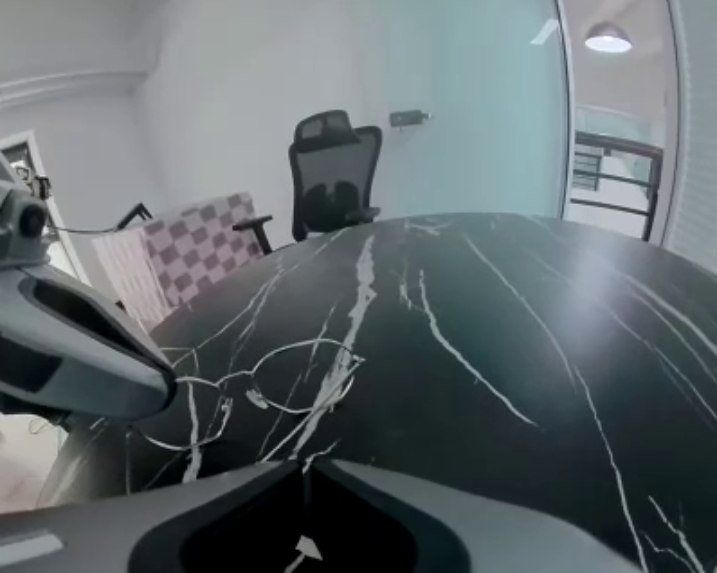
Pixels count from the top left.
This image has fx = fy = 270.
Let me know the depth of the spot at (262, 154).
1.75m
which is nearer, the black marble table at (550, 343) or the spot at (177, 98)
the black marble table at (550, 343)
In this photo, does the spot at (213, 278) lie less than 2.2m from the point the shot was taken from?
yes
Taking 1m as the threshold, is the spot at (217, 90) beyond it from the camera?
yes
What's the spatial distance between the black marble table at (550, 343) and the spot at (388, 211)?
1.55m
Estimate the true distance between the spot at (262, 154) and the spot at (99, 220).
1.55m
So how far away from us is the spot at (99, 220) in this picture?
1.72m
